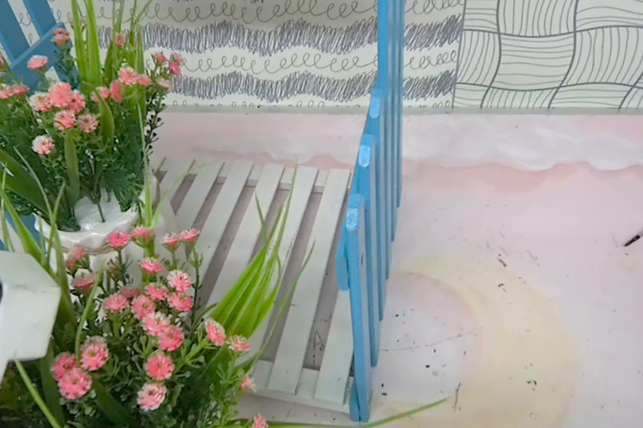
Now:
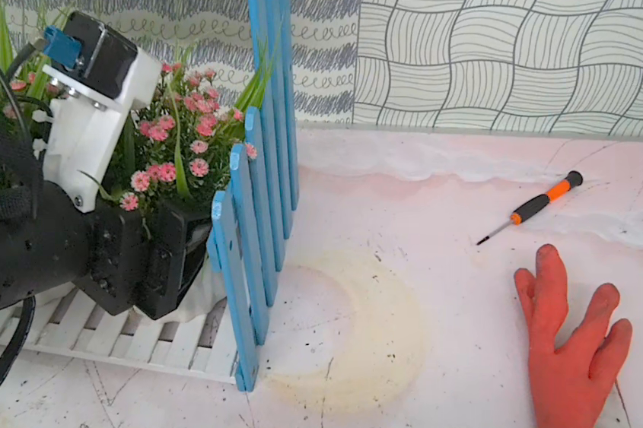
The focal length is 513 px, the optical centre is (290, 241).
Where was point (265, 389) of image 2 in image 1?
[382, 420]
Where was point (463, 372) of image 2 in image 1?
[625, 405]
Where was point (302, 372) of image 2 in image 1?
[424, 399]
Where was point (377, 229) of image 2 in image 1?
[497, 229]
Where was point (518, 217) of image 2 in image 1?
out of view
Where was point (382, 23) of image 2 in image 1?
out of view
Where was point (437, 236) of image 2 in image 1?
[572, 236]
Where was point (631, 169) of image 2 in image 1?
out of view
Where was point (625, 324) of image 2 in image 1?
out of view
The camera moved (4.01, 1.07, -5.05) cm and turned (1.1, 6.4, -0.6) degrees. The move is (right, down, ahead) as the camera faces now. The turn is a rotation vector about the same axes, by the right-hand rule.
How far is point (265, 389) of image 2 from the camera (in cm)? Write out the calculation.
In image 1: (382, 420)
Lens distortion: small, but non-square pixels can throw off triangulation
Depth ~ 38.3 cm
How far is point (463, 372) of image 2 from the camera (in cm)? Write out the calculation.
In image 1: (625, 405)
Lens distortion: small, but non-square pixels can throw off triangulation
Depth ~ 38.8 cm
